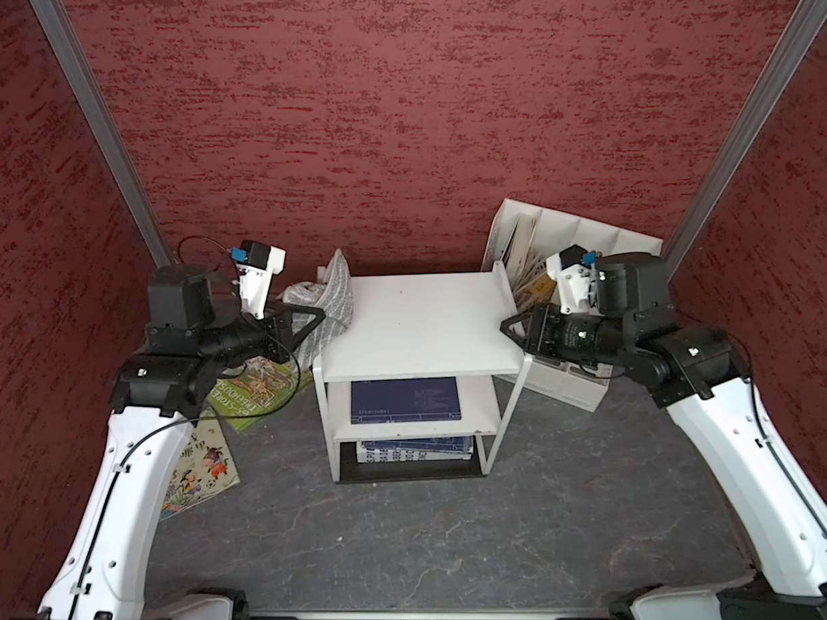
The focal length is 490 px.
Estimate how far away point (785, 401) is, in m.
0.839
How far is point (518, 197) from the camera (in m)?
1.049
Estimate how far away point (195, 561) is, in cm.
83.8
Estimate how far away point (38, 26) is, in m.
0.766
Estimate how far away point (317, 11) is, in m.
0.774
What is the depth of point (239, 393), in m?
1.018
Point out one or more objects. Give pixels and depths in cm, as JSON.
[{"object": "white blue magazine in holder", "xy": [514, 224], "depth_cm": 103.8}]
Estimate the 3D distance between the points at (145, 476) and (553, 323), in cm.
47.2
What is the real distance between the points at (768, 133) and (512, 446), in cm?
74.1
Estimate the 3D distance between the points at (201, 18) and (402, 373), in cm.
66.6
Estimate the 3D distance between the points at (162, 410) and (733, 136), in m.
1.074
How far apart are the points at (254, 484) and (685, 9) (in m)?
1.096
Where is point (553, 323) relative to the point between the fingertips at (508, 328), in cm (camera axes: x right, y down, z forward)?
3.2, -0.3, -10.0
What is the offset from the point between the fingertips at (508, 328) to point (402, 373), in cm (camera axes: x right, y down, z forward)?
-15.3, 6.2, -4.0
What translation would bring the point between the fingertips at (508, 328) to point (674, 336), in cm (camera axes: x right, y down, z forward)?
11.1, 1.6, -22.2
